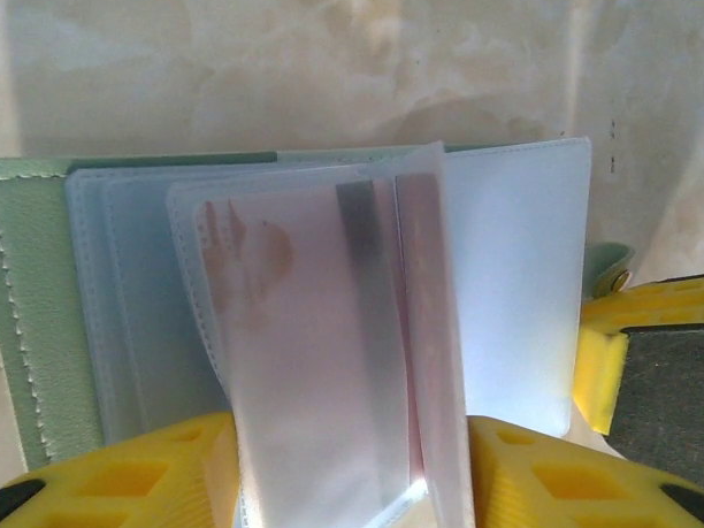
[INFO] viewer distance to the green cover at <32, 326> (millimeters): 88
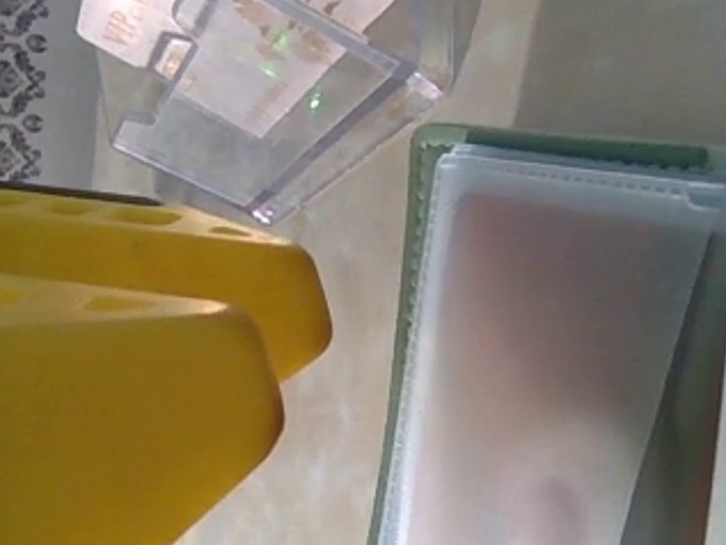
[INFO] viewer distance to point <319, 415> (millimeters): 217
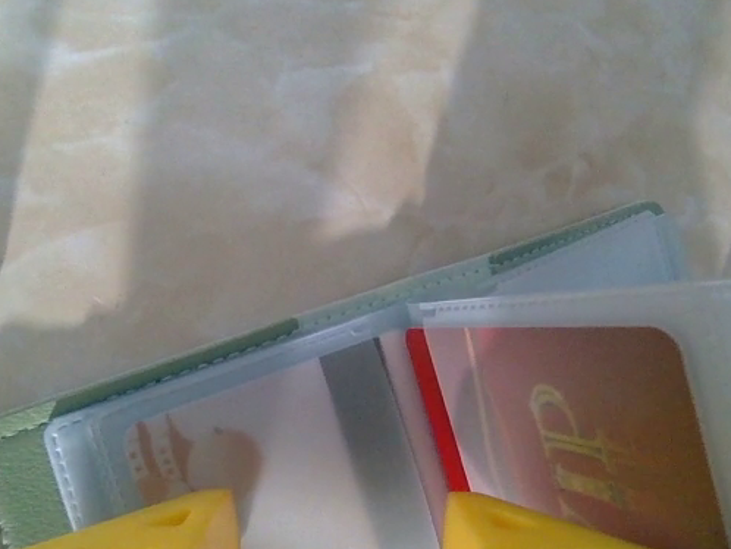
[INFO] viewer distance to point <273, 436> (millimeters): 99
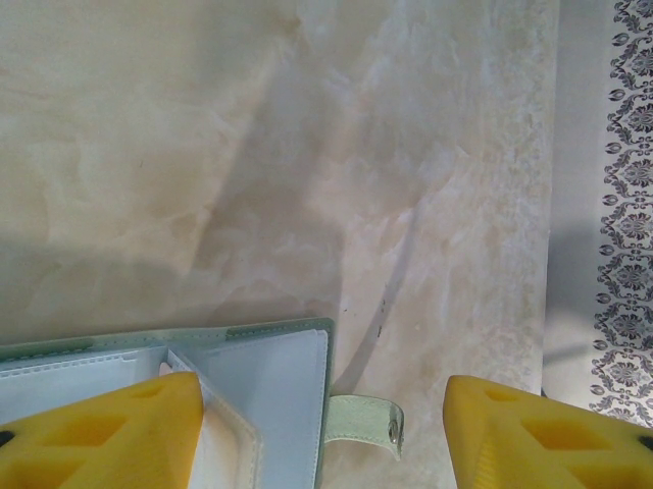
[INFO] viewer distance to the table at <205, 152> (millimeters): 137
